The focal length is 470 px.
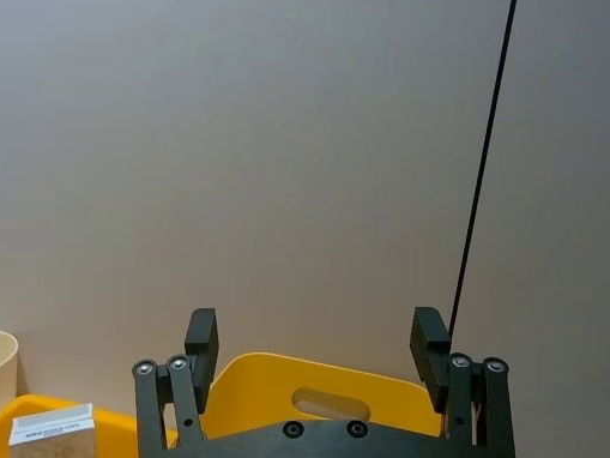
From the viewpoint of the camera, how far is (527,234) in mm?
402

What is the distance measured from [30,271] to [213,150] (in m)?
0.258

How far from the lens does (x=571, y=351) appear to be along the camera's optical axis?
420mm

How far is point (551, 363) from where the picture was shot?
42.7cm

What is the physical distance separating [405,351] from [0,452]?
381 millimetres

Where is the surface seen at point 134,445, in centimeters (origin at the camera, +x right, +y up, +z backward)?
(-15.5, -19.7, -41.9)

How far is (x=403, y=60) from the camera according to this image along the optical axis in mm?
386

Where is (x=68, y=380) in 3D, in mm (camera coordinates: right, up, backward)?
(-274, -176, -533)

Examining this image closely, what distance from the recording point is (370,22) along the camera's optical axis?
0.382 metres

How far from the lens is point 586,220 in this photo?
0.390 meters

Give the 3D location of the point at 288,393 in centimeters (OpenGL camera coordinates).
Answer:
(-1.7, -16.7, -47.6)

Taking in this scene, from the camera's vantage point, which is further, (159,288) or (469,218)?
(159,288)

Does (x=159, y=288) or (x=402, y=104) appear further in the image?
(x=159, y=288)

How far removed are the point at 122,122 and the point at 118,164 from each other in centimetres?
4.1

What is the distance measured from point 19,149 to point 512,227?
0.479 m

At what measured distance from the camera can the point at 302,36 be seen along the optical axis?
1.294 ft

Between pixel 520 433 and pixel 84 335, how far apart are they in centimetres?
45.9

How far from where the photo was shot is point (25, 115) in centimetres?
45.8

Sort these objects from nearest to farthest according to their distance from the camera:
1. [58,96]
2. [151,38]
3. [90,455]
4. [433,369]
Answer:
[433,369] < [90,455] < [151,38] < [58,96]

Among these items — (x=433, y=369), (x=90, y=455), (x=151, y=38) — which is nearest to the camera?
(x=433, y=369)

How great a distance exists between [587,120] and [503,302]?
16.4 centimetres

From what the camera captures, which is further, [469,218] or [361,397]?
[361,397]

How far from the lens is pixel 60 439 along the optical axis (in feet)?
1.168
